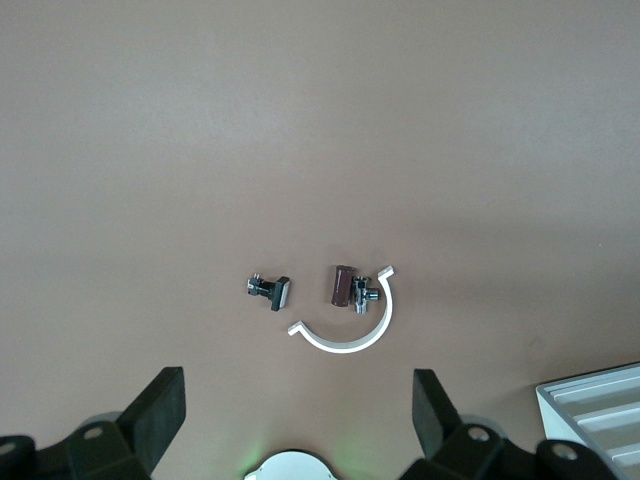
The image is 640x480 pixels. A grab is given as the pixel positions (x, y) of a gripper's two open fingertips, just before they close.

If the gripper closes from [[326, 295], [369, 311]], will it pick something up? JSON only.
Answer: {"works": true}

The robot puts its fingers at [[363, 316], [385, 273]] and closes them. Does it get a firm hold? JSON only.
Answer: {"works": false, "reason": "blocked"}

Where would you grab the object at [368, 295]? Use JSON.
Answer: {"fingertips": [[341, 311], [363, 268]]}

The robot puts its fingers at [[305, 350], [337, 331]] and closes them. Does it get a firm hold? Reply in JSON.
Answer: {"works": true}

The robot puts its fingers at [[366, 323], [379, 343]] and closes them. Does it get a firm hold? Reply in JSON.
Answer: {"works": true}

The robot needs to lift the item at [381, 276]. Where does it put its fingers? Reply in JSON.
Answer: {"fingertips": [[356, 326], [380, 347]]}

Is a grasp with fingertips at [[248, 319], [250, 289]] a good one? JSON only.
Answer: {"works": false, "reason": "finger_hits_object"}

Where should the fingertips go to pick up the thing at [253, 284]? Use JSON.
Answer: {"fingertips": [[245, 288], [291, 294]]}

